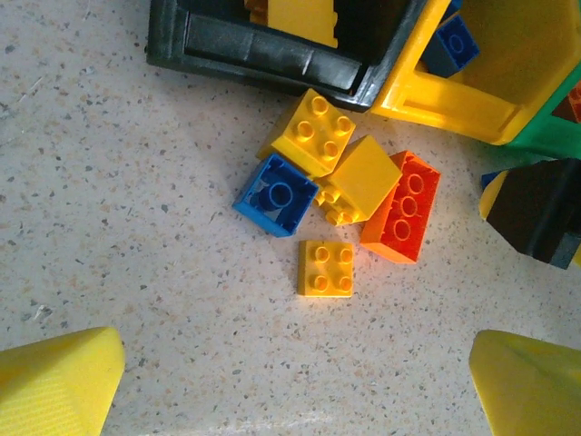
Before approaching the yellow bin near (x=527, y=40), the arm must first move 15.4 cm to the right and 7.2 cm up.
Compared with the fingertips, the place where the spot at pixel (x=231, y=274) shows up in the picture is higher.
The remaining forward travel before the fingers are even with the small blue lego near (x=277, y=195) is 10.4 cm.
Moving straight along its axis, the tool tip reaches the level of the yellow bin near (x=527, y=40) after 19.7 cm.
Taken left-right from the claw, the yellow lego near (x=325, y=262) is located 1.7 cm to the right.
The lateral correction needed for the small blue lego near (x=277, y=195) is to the left.
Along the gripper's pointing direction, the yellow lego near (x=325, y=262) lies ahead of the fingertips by 10.1 cm.
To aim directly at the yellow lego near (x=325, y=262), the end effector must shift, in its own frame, down.
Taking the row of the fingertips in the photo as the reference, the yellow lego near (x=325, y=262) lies above it.
